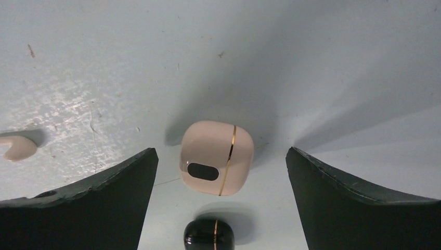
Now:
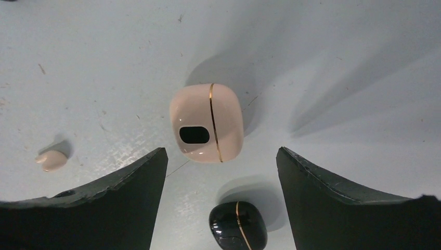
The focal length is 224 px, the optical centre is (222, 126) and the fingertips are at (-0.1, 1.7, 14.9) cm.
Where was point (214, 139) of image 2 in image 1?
[221, 180]
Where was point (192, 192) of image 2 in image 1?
[172, 204]
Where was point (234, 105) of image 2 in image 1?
[250, 153]
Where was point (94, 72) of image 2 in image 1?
[100, 74]
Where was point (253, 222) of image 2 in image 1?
[225, 242]
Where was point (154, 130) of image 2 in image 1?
[152, 145]
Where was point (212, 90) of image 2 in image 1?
[235, 136]
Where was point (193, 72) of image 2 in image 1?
[215, 106]
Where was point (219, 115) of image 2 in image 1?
[235, 162]
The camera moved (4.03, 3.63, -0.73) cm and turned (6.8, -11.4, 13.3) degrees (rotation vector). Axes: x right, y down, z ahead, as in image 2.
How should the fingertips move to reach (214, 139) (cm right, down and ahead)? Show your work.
In image 1: (221, 180)
Lens distortion: small
Corrected for the turn = (221, 180) rotated by (-6.8, 11.4, -13.3) degrees = (283, 204)
Disparity in x = 283 - 214 = 69 px
Pixels from centre = 283 - 222 = 61 px
Depth = (focal length * move right - pixels from centre * move ahead) / disparity = (224 * 4.03 - 61 * (-0.73)) / 69 = (902.72 - (-44.53)) / 69 = 947.25 / 69 = 13.7 cm
Right of the camera = (x - centre x) * depth / focal length = (214 - 222) * 13.7 / 224 = -0.5 cm
Down from the camera = (y - centre y) * depth / focal length = (139 - 126) * 13.7 / 224 = 0.8 cm
From the fingertips = (right, down, depth) - fingertips = (-0.5, 0.8, 13.7) - (-0.1, 1.7, 14.9) = (-0.4, -0.9, -1.2) cm
Between the fingers? maybe
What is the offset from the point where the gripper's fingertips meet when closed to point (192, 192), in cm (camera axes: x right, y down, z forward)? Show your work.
In image 1: (172, 204)
Lens distortion: small
Corrected for the turn = (172, 204) rotated by (-6.8, 11.4, -13.3) degrees = (239, 238)
Disparity in x = 239 - 192 = 47 px
Pixels from centre = 239 - 222 = 17 px
Depth = (focal length * move right - pixels from centre * move ahead) / disparity = (224 * 4.03 - 17 * (-0.73)) / 47 = (902.72 - (-12.41)) / 47 = 915.13 / 47 = 19.5 cm
Right of the camera = (x - centre x) * depth / focal length = (192 - 222) * 19.5 / 224 = -2.6 cm
Down from the camera = (y - centre y) * depth / focal length = (192 - 126) * 19.5 / 224 = 5.7 cm
From the fingertips = (right, down, depth) - fingertips = (-2.6, 5.7, 19.5) - (-0.1, 1.7, 14.9) = (-2.5, 4.0, 4.6) cm
Between the fingers? no
